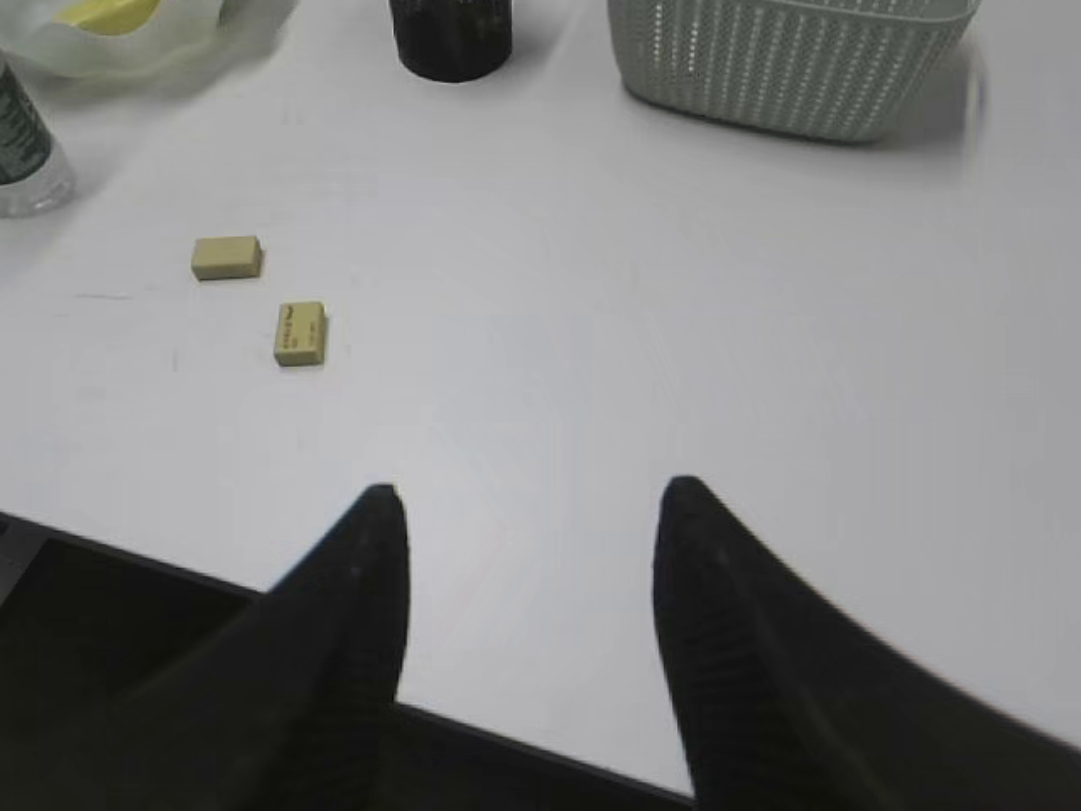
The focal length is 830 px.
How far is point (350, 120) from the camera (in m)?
0.497
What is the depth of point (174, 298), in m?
0.422
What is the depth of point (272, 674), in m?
0.072
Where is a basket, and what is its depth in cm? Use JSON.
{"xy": [816, 68], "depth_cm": 44.0}
